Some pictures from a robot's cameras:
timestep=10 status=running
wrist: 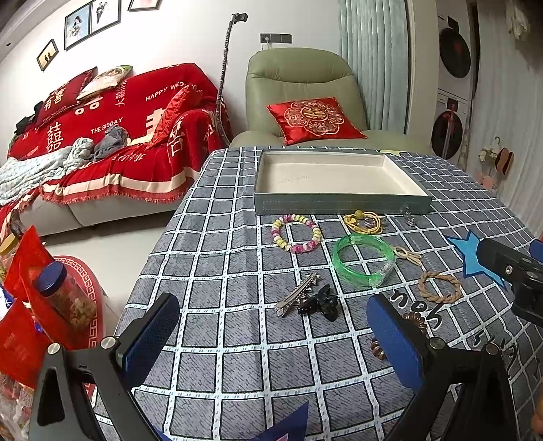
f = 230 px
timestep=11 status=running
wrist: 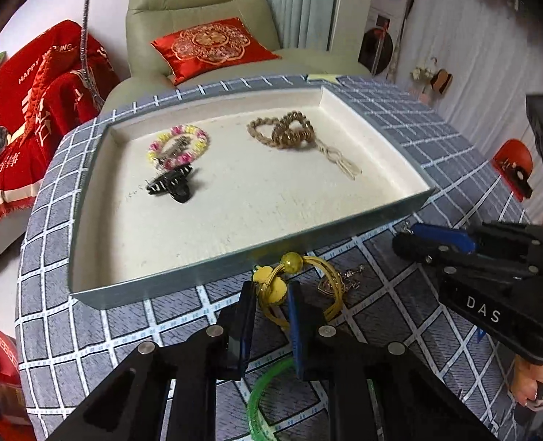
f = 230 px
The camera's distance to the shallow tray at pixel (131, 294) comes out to 0.113 m.
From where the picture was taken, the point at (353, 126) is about 0.243 m away.
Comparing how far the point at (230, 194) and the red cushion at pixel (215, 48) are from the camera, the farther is the red cushion at pixel (215, 48).
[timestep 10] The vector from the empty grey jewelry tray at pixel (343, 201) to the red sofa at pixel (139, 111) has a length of 1.616 m.
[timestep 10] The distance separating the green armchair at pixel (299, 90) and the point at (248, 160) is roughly 0.987 m.
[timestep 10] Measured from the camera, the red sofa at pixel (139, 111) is 1.276 m away.
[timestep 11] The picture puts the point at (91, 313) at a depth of 0.114 m.
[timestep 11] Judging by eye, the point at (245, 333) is 0.078 m from the camera.
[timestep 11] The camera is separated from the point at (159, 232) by 0.154 m.
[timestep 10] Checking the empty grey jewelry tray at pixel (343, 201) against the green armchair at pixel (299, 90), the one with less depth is the empty grey jewelry tray.
